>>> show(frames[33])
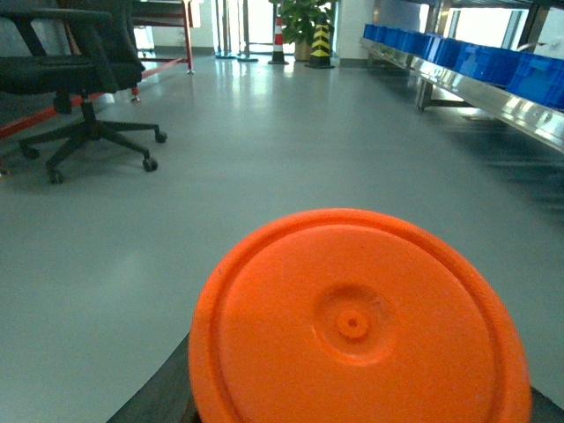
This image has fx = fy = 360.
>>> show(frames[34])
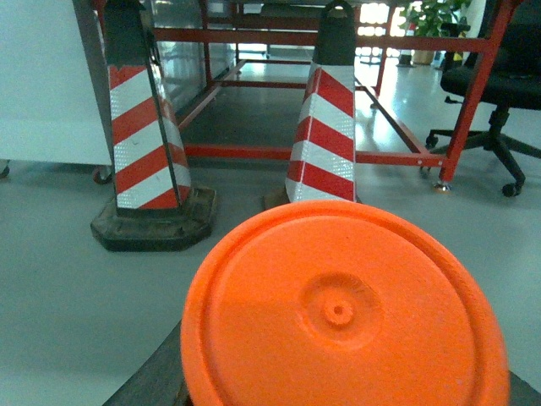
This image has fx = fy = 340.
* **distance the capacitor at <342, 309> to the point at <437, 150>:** 1.655 meters
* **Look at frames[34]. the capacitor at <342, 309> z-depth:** 0.068 meters
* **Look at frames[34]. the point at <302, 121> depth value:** 1.013 meters
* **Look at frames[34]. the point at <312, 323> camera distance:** 0.068 meters
